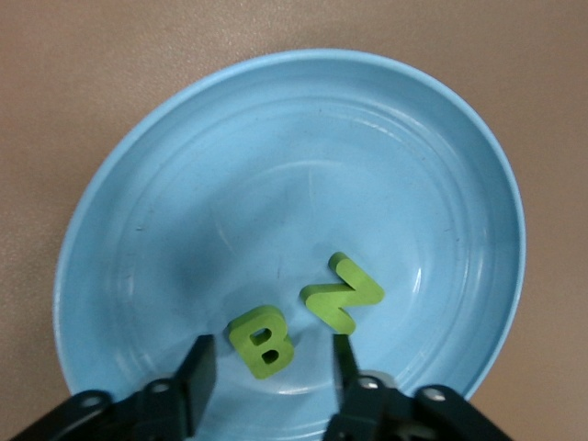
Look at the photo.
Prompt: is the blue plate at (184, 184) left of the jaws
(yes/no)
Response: yes

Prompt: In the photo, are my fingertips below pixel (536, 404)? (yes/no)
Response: No.

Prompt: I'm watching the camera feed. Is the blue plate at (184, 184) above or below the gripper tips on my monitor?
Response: In the photo, the blue plate at (184, 184) is above the gripper tips.

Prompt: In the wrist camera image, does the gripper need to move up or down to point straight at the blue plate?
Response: Looks like up.

